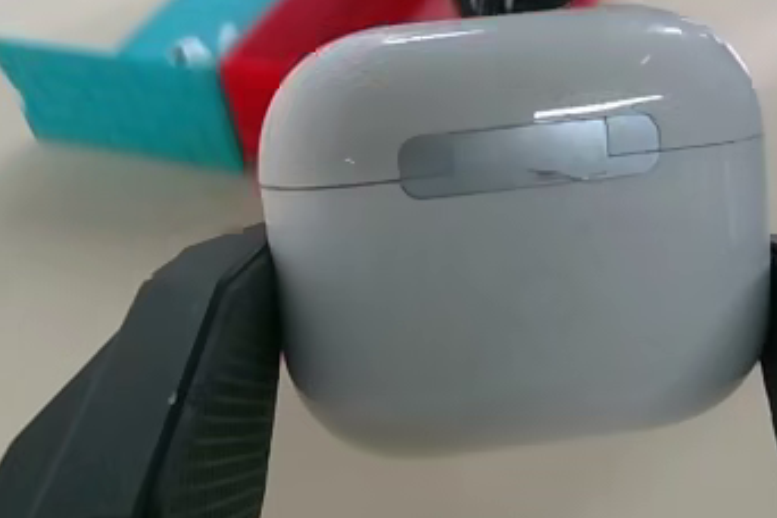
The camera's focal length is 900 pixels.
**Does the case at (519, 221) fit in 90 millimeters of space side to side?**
Yep

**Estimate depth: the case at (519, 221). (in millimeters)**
89 millimeters

